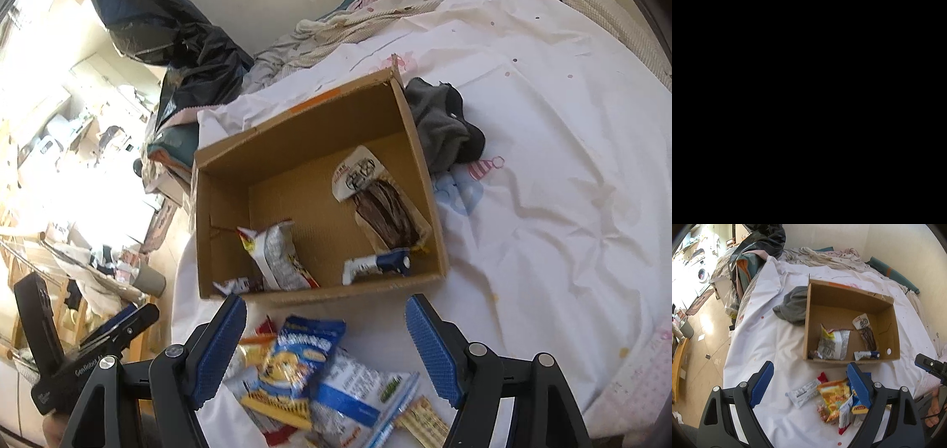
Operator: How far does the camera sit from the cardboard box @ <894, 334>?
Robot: 260 mm.
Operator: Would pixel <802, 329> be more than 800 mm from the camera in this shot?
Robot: No.
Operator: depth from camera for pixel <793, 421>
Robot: 183 mm.
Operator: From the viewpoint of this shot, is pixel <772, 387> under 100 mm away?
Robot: No.
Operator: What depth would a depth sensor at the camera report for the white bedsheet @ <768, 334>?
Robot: 318 mm.
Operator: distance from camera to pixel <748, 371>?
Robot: 239 mm.
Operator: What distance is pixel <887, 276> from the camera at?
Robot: 955 mm.
